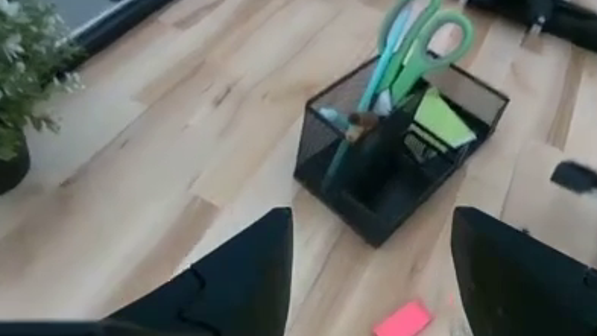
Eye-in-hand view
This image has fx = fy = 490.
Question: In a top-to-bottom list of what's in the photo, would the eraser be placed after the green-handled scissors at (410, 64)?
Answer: yes

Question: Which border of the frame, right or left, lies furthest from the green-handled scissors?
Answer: left

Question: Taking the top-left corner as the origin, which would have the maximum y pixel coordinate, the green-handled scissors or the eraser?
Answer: the eraser

